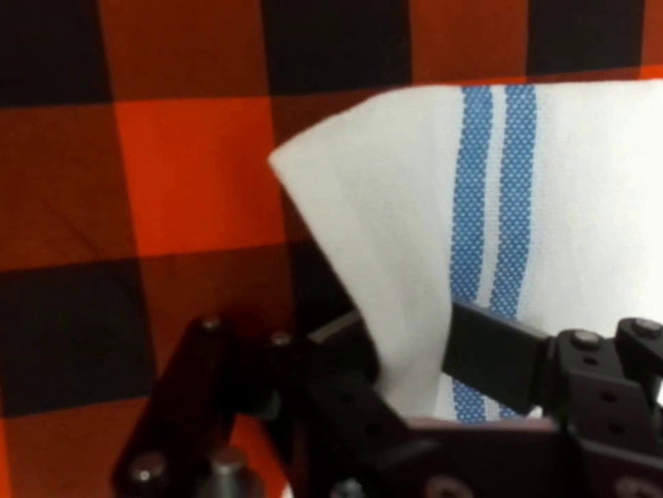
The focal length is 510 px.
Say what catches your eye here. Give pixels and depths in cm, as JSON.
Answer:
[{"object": "towel", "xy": [612, 208], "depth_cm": 16.7}]

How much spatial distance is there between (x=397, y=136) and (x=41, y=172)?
0.097 m

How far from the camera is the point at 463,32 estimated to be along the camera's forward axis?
0.150m

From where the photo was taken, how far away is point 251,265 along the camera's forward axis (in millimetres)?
146

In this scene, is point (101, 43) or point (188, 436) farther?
point (101, 43)

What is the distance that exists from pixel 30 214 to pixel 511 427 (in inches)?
4.95

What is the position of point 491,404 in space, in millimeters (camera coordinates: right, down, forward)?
(32, 32, 105)

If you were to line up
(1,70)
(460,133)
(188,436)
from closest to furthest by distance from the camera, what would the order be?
1. (188,436)
2. (1,70)
3. (460,133)

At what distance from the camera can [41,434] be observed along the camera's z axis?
0.458 feet

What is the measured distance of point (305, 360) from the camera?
0.372 feet

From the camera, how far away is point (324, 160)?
14.1cm

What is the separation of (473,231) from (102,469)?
0.132 metres

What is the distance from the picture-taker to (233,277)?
145 millimetres

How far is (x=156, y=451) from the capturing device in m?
0.086

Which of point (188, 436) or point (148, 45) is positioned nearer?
point (188, 436)

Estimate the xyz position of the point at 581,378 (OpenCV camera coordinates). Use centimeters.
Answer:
(5.1, 2.6, 10.5)

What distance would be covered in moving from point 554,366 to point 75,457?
0.433ft

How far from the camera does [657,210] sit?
6.74 inches
